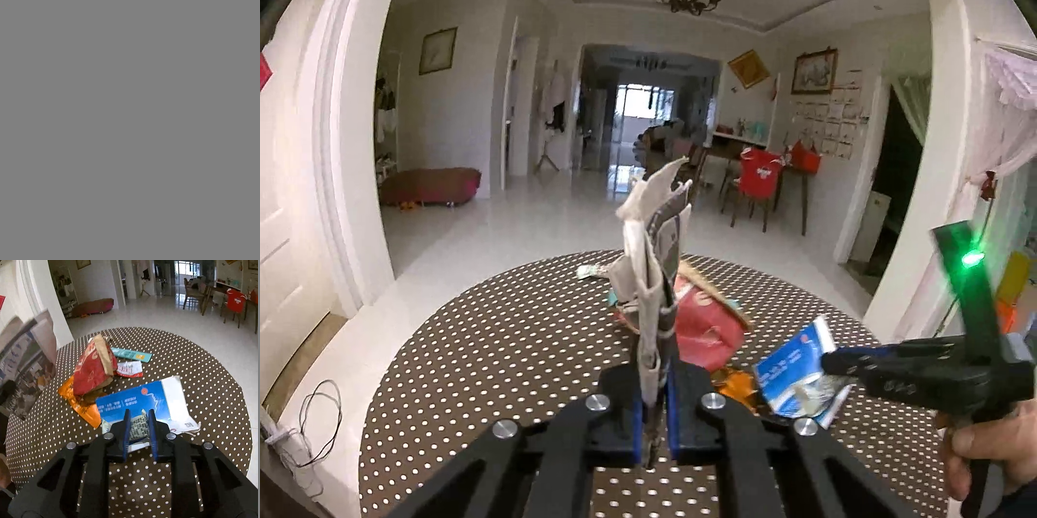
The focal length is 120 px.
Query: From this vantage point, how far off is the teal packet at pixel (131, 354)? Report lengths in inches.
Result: Depth: 10.0 in.
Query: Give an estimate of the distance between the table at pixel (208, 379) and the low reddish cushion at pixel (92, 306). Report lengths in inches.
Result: That's roughly 123.3 in.
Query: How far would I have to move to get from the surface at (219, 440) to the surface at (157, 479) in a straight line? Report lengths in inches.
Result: I'd say 3.9 in.
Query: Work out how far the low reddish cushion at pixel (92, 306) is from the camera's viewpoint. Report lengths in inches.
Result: Depth: 94.6 in.
